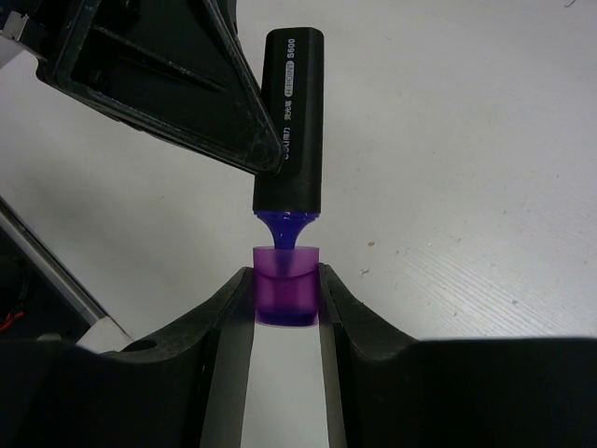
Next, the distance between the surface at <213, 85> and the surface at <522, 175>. around 0.323 m
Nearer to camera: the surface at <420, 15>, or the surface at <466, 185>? the surface at <466, 185>
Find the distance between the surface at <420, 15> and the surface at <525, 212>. around 0.263 m
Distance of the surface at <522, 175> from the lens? around 0.348 m
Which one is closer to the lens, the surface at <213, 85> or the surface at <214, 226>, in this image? the surface at <213, 85>
